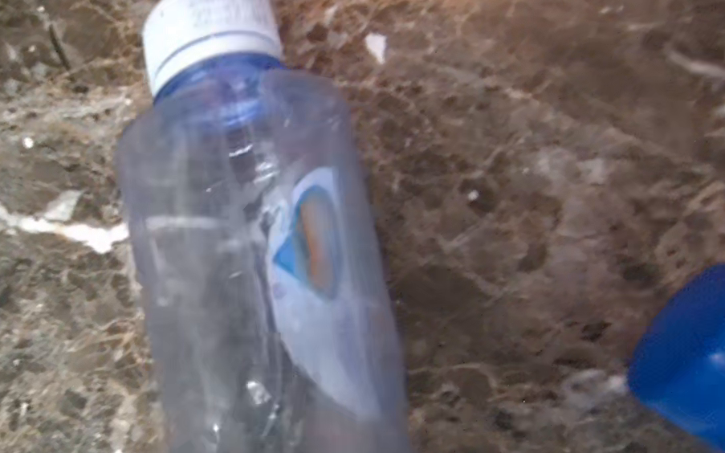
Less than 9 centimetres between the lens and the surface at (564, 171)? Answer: no
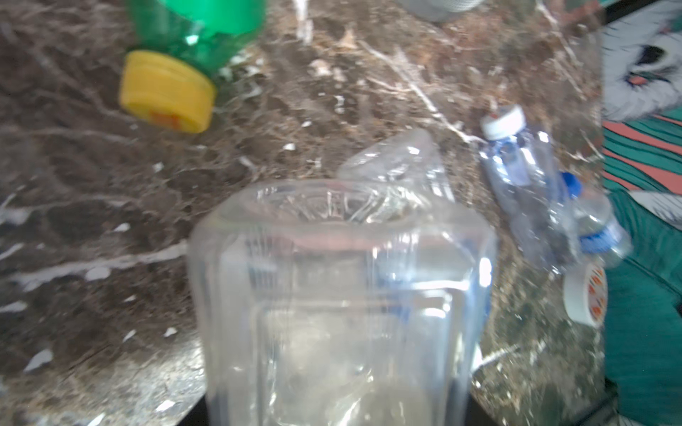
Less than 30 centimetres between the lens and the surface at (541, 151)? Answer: yes
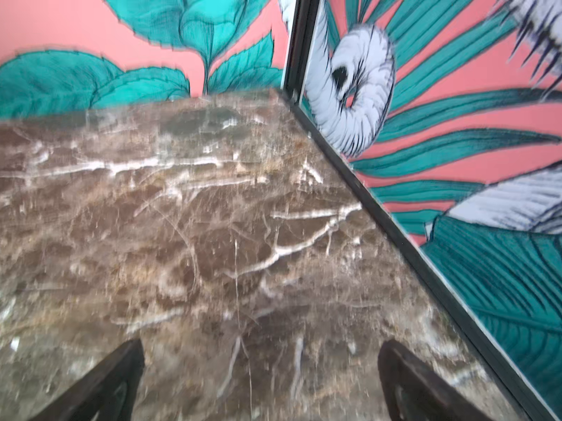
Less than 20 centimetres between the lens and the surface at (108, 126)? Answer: no
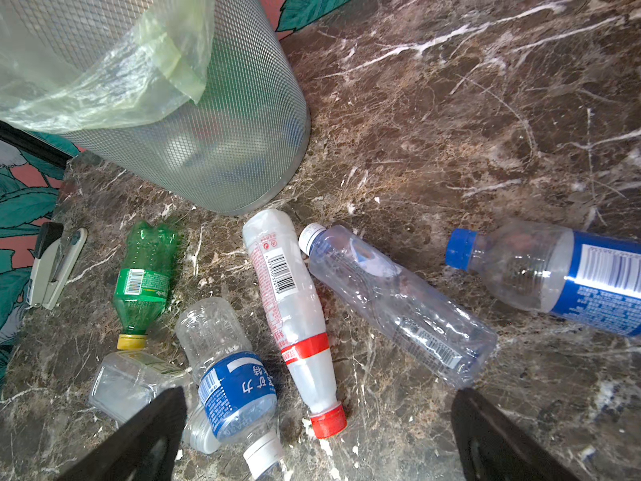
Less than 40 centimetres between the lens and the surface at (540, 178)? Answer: yes
